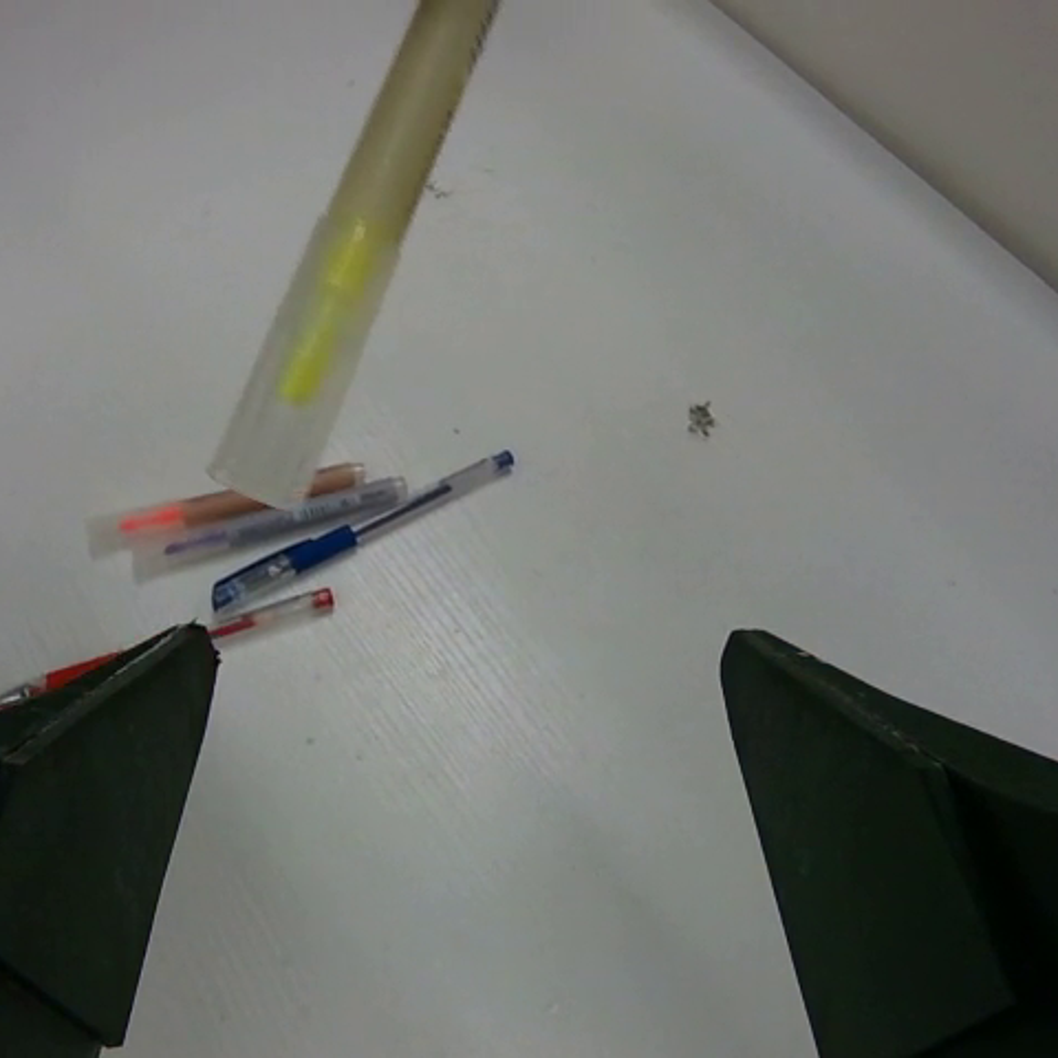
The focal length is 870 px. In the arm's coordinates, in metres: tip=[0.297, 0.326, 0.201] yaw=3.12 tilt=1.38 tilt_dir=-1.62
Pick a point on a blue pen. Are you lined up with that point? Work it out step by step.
Blue pen: at (281, 567)
Where the gripper would land if lowered straight down: (395, 847)
Error right in the image ≈ -0.052 m
Error up in the image ≈ 0.107 m
Image right, in the arm's axes = (cos(yaw), sin(yaw)) = (cos(3.12), sin(3.12)) = (-1.000, 0.022)
Image up, in the arm's axes = (-sin(yaw), cos(yaw)) = (-0.022, -1.000)
Move = error right * image right + error up * image up = -0.052 * (-1.000, 0.022) + 0.107 * (-0.022, -1.000) = (0.050, -0.108) m
New position = tip + move = (0.297, 0.326) + (0.050, -0.108) = (0.347, 0.218) m
Length of the move = sqrt(0.050^2 + (-0.108)^2) = 0.119 m
Lined up (within 0.02 m)? 0.119 >= 0.02, so no
